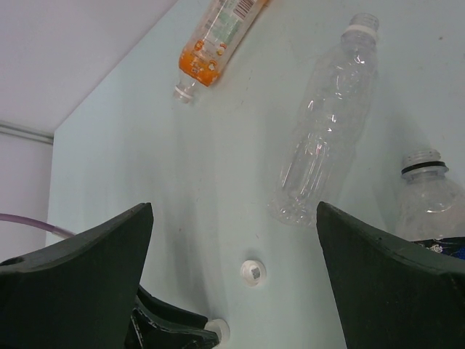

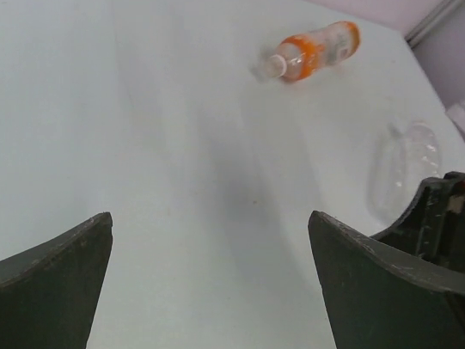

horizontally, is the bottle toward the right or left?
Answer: right
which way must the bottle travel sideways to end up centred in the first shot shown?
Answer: left
